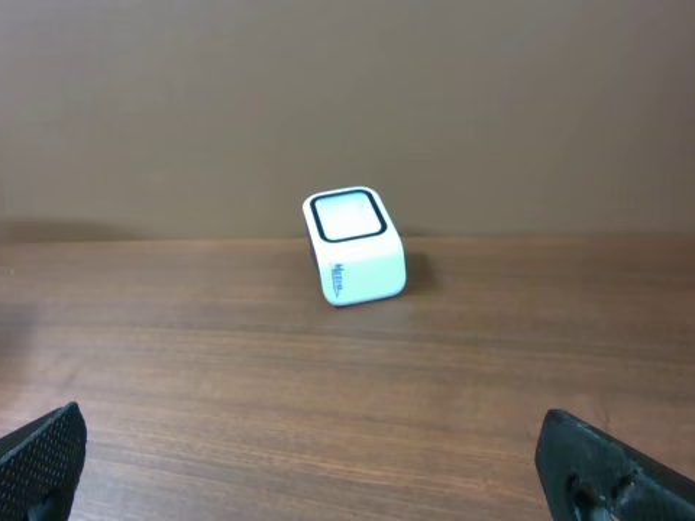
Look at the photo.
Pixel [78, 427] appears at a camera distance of 0.089 meters.
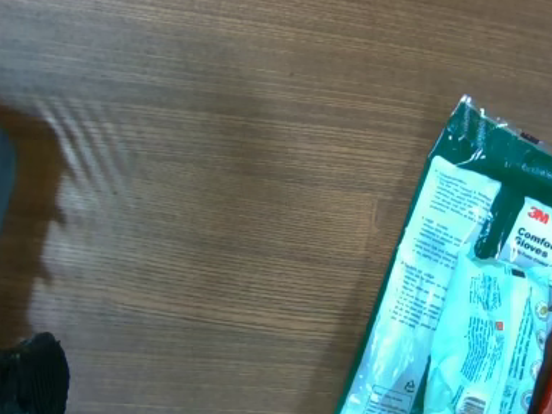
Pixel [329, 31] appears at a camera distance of 0.328 meters.
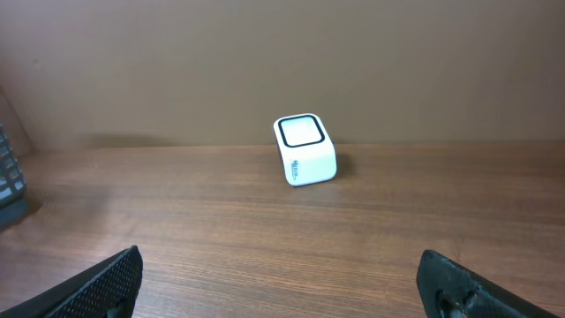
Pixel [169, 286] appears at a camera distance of 0.329 meters.
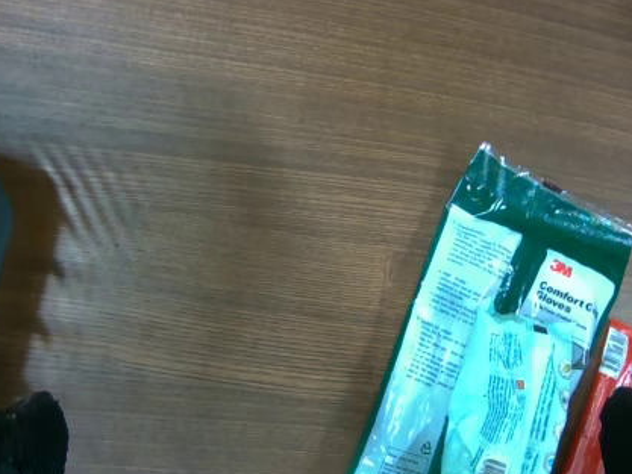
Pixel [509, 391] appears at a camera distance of 0.279 meters.
